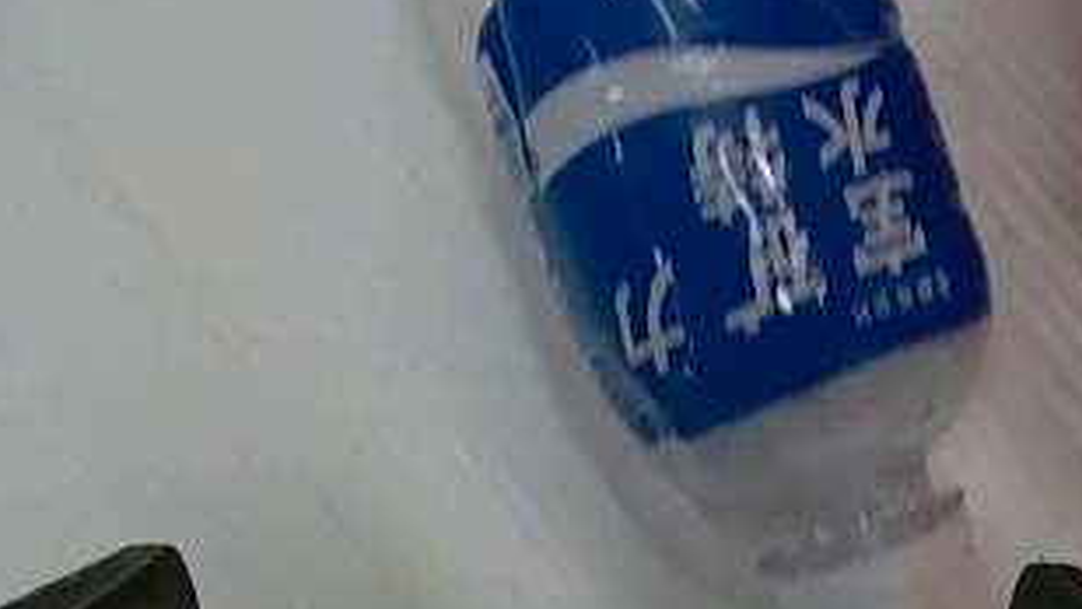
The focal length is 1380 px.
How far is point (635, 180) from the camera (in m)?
0.181
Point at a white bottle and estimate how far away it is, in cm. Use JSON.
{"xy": [709, 110], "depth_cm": 18.0}
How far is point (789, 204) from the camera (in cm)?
18.0
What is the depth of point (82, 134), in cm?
25.2
